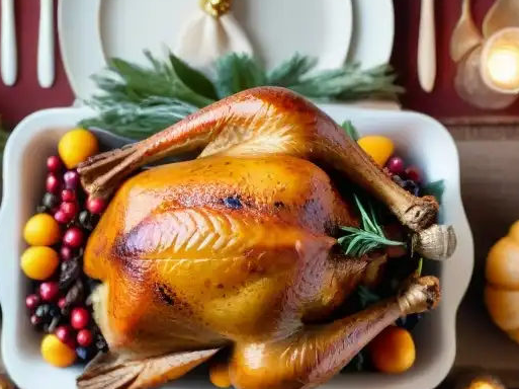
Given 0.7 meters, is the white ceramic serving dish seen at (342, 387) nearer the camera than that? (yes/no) No
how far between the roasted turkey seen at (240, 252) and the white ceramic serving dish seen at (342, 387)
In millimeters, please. approx 191 millimeters
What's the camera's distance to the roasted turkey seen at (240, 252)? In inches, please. I'd say 32.9 inches.
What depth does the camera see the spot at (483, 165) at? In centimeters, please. Estimated at 110.9 centimeters.
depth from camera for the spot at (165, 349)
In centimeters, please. Estimated at 92.1 centimeters.
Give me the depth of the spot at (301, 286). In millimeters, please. It's 852 millimeters away.
